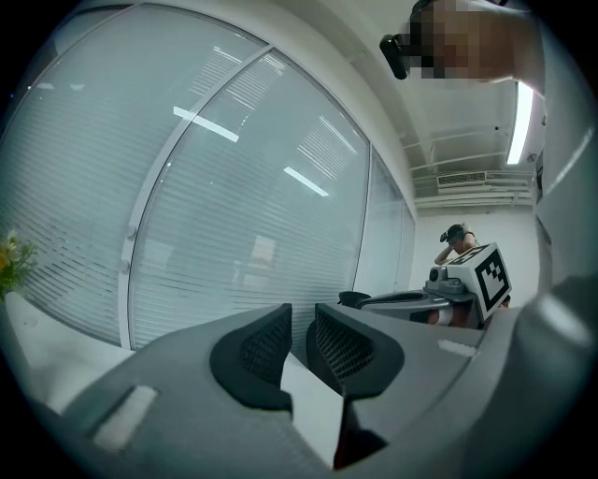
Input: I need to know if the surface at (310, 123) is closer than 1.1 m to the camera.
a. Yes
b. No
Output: a
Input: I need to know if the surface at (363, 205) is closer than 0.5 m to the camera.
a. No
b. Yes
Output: a
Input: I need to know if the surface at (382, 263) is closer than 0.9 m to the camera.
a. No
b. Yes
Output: a
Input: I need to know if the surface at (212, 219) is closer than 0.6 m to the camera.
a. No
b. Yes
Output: b
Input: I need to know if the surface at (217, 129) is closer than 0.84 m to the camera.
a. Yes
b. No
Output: a
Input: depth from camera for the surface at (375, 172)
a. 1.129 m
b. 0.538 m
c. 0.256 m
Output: a
